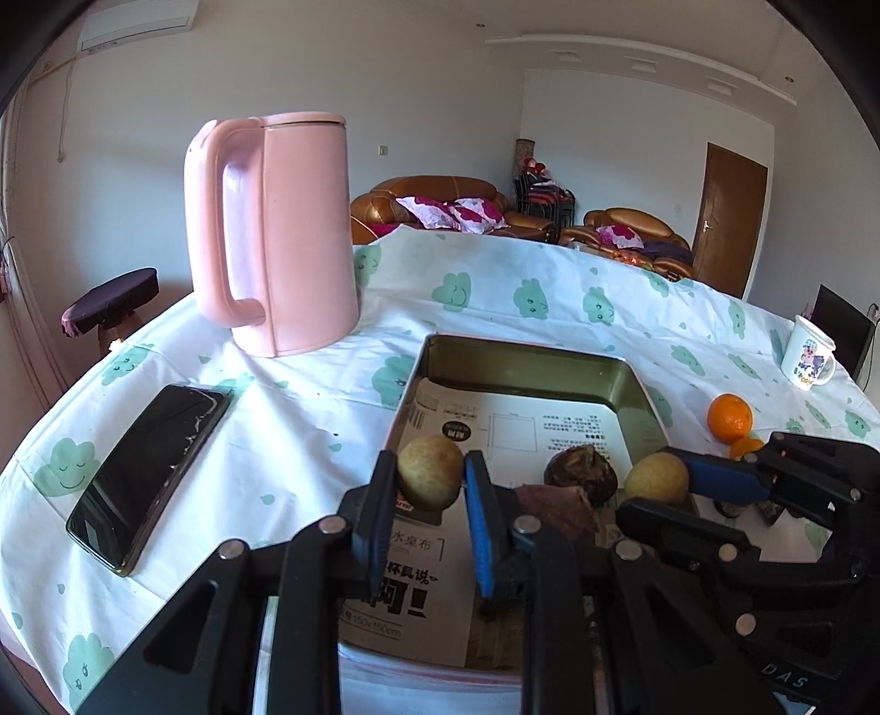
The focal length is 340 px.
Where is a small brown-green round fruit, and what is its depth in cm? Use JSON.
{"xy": [429, 462], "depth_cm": 10.6}
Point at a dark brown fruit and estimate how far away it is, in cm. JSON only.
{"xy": [582, 465], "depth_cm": 16.1}
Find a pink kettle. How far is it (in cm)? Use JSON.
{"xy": [264, 182], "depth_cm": 20.3}
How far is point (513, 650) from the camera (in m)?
0.10
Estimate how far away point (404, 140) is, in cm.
250.7
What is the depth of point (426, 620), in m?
0.11
